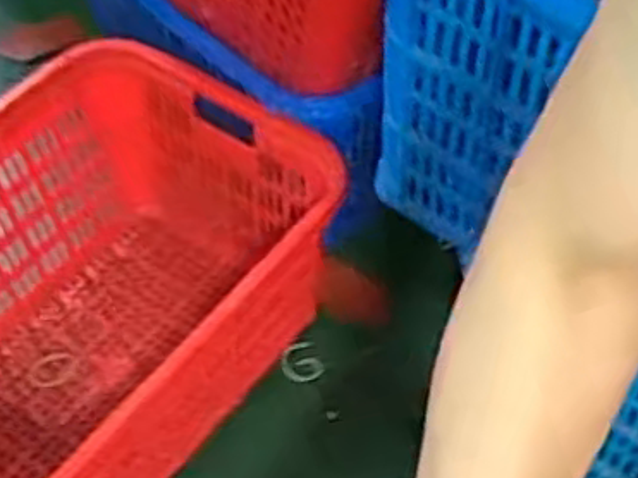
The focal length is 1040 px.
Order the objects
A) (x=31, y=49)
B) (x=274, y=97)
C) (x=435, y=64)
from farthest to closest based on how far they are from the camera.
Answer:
(x=31, y=49)
(x=274, y=97)
(x=435, y=64)

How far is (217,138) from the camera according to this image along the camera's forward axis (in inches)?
52.20

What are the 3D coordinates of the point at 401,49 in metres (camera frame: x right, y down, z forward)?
(0.071, -0.160, 0.892)

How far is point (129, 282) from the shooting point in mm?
1417

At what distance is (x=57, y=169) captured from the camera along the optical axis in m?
1.349

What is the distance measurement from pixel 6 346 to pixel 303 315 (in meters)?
0.386

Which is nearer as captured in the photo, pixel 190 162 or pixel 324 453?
pixel 324 453

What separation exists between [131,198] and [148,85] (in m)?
0.162

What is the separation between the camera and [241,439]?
124.2 centimetres

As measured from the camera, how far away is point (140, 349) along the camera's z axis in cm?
136.7

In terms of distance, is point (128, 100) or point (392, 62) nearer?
point (392, 62)

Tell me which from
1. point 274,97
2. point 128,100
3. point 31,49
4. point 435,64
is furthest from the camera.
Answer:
point 31,49

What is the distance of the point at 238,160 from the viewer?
1.317 metres

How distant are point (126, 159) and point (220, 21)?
26.3 centimetres

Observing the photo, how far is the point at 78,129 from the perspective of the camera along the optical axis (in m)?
1.340

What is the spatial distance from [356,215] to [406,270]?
0.101m

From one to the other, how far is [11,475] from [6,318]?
20.9cm

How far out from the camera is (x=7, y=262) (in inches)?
53.01

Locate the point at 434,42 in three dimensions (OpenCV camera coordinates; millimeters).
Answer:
(97, -164, 879)

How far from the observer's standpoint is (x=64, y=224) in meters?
1.383

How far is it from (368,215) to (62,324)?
0.426m

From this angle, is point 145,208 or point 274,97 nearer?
point 274,97

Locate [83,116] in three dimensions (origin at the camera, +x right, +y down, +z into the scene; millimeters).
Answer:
(-286, -148, 1331)
